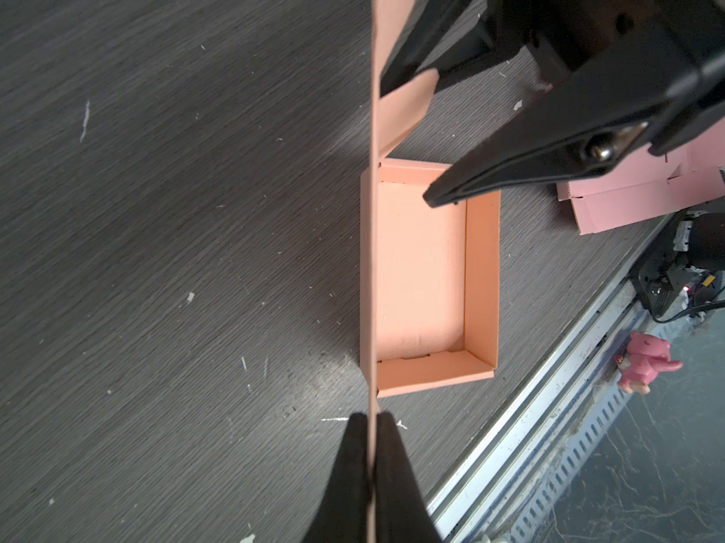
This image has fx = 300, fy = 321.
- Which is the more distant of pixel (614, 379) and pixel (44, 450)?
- I think pixel (614, 379).
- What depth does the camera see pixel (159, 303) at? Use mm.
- 206 mm.
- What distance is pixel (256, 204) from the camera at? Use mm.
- That's 219 mm.
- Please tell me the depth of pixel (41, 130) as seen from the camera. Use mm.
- The depth is 179 mm.
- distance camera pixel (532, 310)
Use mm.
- I'd estimate 307 mm.
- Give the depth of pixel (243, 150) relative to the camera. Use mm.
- About 213 mm from the camera.
